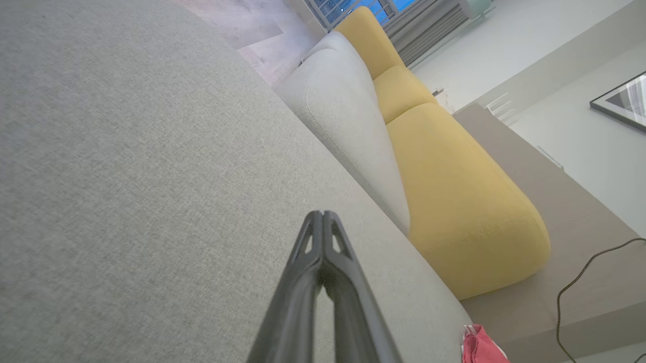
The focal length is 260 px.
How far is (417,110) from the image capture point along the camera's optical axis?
1564 mm

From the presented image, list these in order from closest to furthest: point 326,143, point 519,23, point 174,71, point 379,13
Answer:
point 174,71 < point 326,143 < point 519,23 < point 379,13

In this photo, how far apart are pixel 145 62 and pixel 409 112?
5.148ft

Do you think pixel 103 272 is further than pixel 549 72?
No

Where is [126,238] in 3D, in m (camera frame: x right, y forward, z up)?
(-0.115, 0.150, -0.034)

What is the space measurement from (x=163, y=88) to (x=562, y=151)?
1809 millimetres

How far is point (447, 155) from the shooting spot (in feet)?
3.528

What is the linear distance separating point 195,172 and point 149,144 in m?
0.038

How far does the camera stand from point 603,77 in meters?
1.505

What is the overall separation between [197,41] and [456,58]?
9.071 feet

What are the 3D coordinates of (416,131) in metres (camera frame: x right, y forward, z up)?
(0.484, 1.370, 0.259)

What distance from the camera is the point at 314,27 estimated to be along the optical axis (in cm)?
298.6

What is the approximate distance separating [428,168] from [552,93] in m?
1.360

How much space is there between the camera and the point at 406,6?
3012 millimetres

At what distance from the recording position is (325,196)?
1.149 ft

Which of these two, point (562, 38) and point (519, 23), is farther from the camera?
point (519, 23)

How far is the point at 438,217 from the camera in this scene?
0.869 metres

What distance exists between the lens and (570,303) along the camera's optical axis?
723 millimetres

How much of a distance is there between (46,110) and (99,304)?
0.120 metres

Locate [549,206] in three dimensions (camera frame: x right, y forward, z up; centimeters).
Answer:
(85.0, 97.0, -9.6)

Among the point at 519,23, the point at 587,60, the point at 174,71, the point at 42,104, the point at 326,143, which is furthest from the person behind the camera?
the point at 519,23

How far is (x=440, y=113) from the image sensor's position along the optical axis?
1411mm

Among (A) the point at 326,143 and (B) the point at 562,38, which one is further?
(B) the point at 562,38
